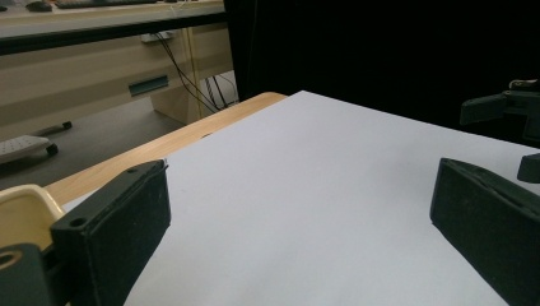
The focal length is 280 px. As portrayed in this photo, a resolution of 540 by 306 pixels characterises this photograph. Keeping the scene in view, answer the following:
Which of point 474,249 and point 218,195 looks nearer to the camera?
point 474,249

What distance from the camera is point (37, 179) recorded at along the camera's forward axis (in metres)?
1.394

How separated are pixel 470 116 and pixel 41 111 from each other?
146.1 centimetres

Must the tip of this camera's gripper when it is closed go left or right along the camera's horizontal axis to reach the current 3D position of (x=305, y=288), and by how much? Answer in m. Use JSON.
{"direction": "right", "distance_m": 0.020}

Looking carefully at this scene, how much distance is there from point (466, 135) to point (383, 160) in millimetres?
174

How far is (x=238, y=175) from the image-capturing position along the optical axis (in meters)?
0.373

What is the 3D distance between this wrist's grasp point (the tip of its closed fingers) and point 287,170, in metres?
0.269

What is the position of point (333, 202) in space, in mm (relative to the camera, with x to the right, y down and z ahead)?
(74, 57, 325)

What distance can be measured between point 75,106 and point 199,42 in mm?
740

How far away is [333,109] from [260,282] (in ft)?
1.302

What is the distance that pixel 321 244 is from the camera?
0.275 meters

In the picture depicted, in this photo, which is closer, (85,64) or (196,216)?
(196,216)

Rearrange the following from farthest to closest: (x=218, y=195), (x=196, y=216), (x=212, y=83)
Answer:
(x=212, y=83)
(x=218, y=195)
(x=196, y=216)

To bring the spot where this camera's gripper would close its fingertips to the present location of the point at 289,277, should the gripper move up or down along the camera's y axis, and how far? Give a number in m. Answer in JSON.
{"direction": "down", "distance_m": 0.102}

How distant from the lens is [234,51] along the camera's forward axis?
145.8 centimetres

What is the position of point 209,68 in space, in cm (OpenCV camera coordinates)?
(-38.5, -53.8, 174.9)

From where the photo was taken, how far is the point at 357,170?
378mm

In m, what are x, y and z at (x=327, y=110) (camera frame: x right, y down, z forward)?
(0.115, -0.085, 0.552)

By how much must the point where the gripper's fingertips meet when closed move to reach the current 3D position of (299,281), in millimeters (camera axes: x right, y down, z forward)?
(16, 104, 127)

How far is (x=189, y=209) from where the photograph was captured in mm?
319

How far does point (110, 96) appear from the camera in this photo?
1342mm

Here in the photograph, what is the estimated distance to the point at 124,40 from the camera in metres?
1.291

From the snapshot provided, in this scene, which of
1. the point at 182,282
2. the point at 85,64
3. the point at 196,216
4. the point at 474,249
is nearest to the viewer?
the point at 474,249

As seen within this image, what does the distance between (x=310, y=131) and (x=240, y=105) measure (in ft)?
0.736

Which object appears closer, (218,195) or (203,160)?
(218,195)

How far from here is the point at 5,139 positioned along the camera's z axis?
1094mm

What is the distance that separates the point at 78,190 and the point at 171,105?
1.658 metres
